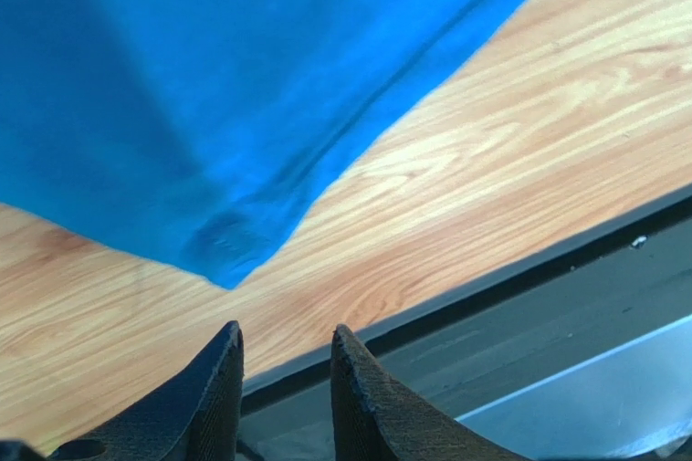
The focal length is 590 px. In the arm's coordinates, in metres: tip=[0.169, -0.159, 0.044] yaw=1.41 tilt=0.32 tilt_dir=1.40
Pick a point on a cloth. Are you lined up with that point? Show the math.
Cloth: at (140, 78)
Going straight down, the gripper lands at: (247, 235)
Offset right in the picture ≈ -0.021 m
Offset up in the picture ≈ 0.055 m
Picture right, in the arm's axes = (cos(yaw), sin(yaw)) = (cos(1.41), sin(1.41)) = (0.160, 0.987)
Picture up, in the arm's axes = (-sin(yaw), cos(yaw)) = (-0.987, 0.160)
Move = offset right · picture right + offset up · picture up = -0.021 · (0.160, 0.987) + 0.055 · (-0.987, 0.160) = (-0.058, -0.012) m
Target = tip + move = (0.169, -0.159) + (-0.058, -0.012) = (0.111, -0.171) m
Length of the move = √((-0.058)² + (-0.012)²) = 0.059 m
Lined up (within 0.02 m)? 0.059 ≥ 0.02, so no
